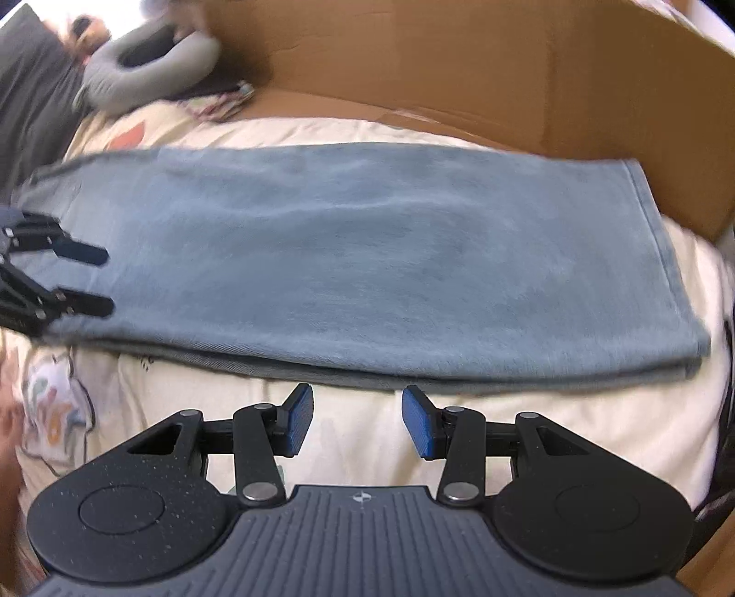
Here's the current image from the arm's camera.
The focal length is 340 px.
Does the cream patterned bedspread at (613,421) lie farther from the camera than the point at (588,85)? nope
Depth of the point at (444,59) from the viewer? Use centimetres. 29.9 cm
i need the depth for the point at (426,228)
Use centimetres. 24.8 cm
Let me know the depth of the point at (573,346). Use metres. 0.182 m
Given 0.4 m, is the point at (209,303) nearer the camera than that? yep
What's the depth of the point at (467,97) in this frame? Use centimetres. 32.1 cm
